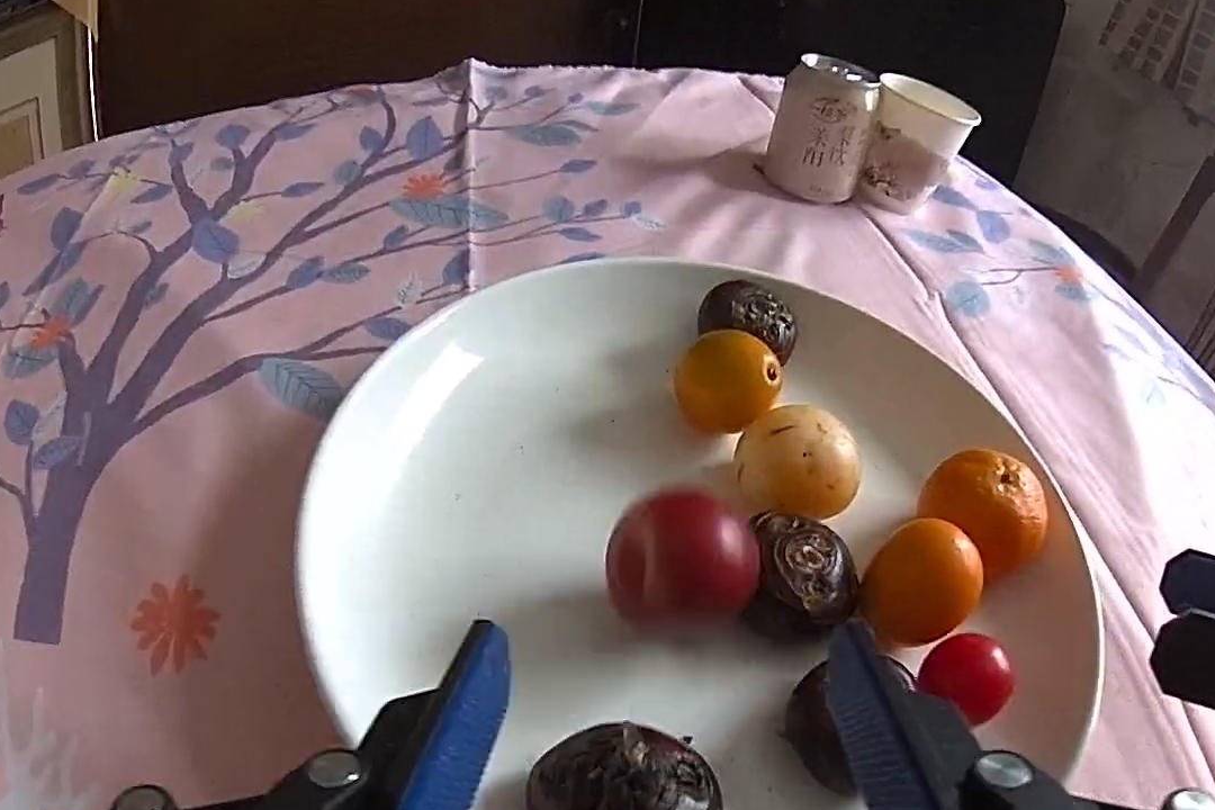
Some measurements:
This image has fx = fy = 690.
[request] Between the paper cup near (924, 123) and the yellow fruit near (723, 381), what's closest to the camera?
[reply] The yellow fruit.
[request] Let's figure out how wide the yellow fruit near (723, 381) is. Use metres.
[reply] 0.038 m.
